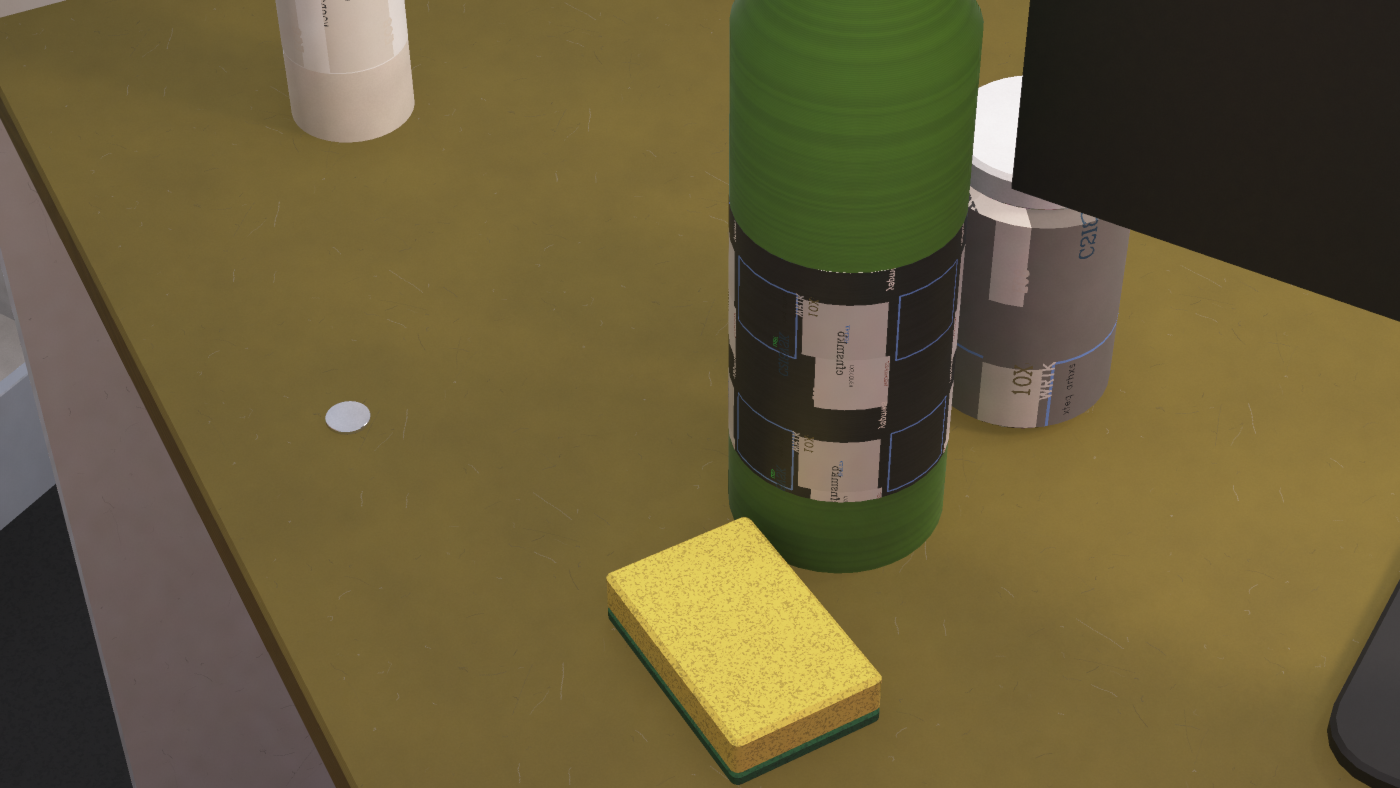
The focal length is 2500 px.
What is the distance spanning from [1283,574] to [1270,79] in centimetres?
23.1

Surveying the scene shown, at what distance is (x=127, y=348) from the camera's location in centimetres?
109.7

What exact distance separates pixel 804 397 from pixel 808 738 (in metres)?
0.126

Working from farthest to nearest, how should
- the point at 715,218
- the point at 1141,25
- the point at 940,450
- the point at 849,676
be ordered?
the point at 715,218, the point at 940,450, the point at 849,676, the point at 1141,25

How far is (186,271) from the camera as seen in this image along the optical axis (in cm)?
113.0

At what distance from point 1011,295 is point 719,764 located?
0.225 metres

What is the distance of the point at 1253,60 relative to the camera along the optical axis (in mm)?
845

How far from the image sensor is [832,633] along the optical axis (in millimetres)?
934

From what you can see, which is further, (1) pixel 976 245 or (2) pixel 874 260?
(1) pixel 976 245

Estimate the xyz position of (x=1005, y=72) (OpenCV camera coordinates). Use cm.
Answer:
(15.2, -16.0, 124.0)

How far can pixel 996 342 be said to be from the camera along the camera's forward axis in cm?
101.5

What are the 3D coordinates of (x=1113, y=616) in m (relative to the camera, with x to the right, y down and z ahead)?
(0.161, 0.087, 0.973)

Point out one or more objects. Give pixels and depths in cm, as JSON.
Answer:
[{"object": "coin", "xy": [348, 417], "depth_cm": 105.6}]

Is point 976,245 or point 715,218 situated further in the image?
point 715,218

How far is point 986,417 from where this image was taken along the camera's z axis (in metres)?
1.044

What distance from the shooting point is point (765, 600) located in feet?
3.105

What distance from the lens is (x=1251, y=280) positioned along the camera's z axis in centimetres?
112.2

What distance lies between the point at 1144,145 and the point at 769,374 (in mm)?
161
